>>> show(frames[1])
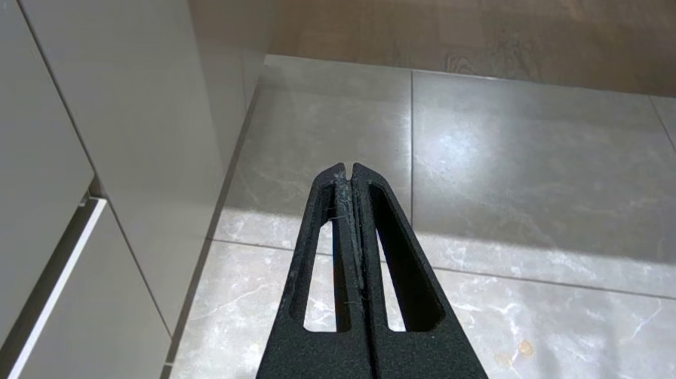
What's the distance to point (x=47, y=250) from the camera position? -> Roughly 14 in.
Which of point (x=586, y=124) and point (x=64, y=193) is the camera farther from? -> Probably point (x=586, y=124).
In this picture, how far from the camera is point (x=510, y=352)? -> 33 in, roughly.
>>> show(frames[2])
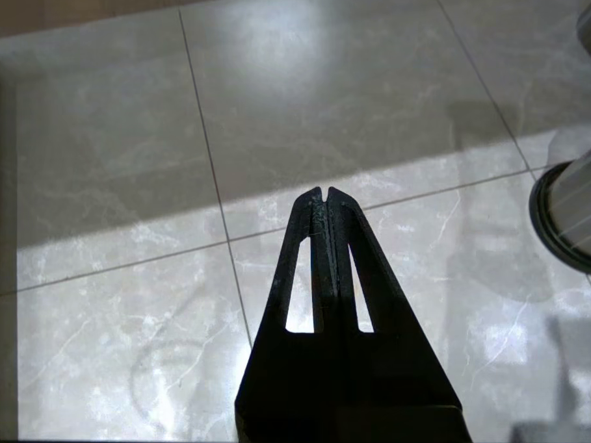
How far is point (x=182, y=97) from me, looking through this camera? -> Depth: 36 in.
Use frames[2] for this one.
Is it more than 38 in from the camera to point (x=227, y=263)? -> No.
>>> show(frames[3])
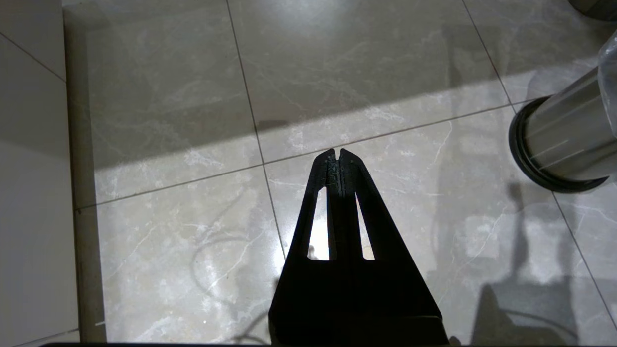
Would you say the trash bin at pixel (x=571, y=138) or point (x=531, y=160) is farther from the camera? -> Point (x=531, y=160).
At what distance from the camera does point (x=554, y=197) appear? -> The camera is 28 in from point (x=554, y=197).
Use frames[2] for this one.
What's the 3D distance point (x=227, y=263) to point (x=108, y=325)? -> It comes to 9 in.
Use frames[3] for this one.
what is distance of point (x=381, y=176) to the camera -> Looks like 29 in.
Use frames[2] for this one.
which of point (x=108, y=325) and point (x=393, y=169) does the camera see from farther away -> Point (x=393, y=169) is deeper.
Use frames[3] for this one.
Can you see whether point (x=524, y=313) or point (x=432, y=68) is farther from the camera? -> Looks like point (x=432, y=68).
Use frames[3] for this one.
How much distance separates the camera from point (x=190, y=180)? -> That's 29 in.
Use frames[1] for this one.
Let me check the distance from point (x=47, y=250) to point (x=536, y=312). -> That's roughly 31 in.
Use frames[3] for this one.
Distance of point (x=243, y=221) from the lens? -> That's 28 in.
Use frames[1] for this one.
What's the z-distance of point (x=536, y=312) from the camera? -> 35 in from the camera.
